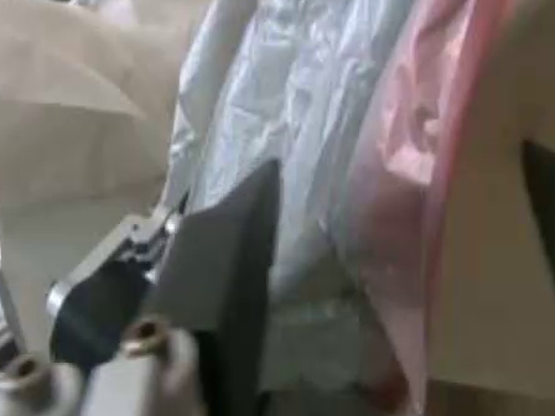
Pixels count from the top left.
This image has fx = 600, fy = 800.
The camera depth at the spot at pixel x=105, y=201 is 46.6 cm.
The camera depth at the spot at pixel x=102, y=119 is 42.2 cm.
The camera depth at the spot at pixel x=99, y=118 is 41.9 cm.
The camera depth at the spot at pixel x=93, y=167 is 44.2 cm.
